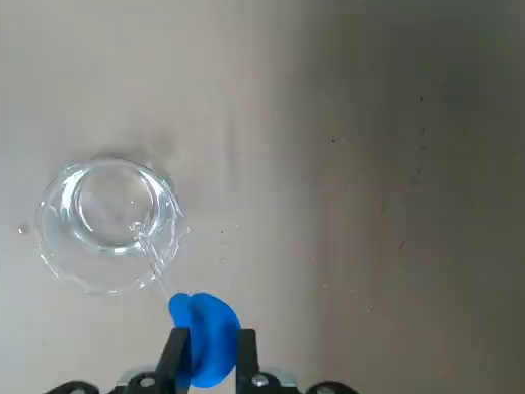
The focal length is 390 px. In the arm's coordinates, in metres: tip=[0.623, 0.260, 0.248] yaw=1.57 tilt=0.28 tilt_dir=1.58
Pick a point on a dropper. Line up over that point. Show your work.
Dropper: pixel (155, 259)
Going straight down, the gripper lands at: (216, 347)
Offset right in the picture ≈ -0.007 m
Offset up in the picture ≈ -0.020 m (measured in the arm's xy plane; from this camera angle, the point appears above the landing spot)
Picture right, in the arm's axes = (cos(yaw), sin(yaw)) = (cos(1.57), sin(1.57)) = (0.001, 1.000)
Picture up, in the arm's axes = (-sin(yaw), cos(yaw)) = (-1.000, 0.001)
Move = offset right * picture right + offset up * picture up = -0.007 * (0.001, 1.000) + (-0.020) * (-1.000, 0.001) = (0.020, -0.007) m
Target = tip + move = (0.623, 0.260) + (0.020, -0.007) = (0.643, 0.253) m
Distance to move = sqrt(0.020^2 + (-0.007)^2) = 0.021 m
Lined up already (within 0.02 m)? 0.021 >= 0.02, so no
